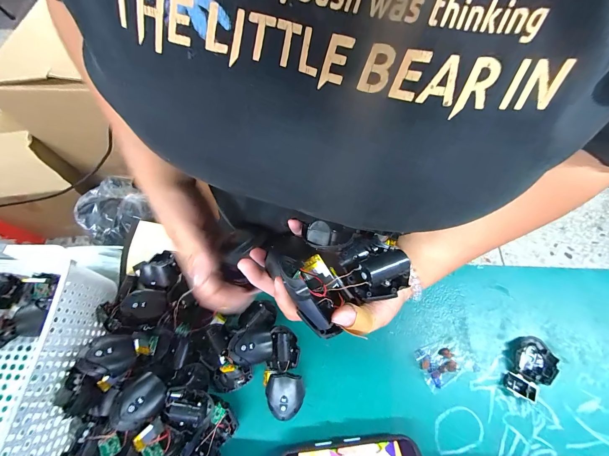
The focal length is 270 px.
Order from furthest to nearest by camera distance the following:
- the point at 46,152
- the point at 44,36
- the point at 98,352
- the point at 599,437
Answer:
1. the point at 46,152
2. the point at 44,36
3. the point at 599,437
4. the point at 98,352

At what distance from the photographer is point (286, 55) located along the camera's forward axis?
0.121m

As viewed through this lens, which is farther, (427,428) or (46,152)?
(46,152)

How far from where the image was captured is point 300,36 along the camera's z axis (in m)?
0.114

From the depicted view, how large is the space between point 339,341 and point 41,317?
45.6 cm

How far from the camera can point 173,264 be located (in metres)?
0.439

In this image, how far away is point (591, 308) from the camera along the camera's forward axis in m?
0.431

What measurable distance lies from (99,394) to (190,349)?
4.31 inches

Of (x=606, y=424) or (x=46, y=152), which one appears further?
(x=46, y=152)

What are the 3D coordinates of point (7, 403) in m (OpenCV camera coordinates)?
(-0.423, 0.250, 0.383)

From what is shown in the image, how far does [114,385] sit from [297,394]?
23.5cm

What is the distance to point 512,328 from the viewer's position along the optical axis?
42.1cm

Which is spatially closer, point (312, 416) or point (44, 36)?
point (312, 416)

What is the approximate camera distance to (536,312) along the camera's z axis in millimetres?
429

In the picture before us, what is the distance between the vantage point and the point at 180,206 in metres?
0.249

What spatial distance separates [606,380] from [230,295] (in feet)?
1.790

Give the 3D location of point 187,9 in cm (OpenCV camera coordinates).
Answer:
(-5.0, -9.3, 11.4)

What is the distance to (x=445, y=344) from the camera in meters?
0.408

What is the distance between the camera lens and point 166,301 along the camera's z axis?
0.417 meters

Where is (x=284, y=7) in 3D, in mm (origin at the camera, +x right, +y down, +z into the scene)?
(-8, -90, 109)

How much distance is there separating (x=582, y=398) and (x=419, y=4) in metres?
0.555

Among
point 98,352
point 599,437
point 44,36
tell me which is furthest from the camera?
point 44,36

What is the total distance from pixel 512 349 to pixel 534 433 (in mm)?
104
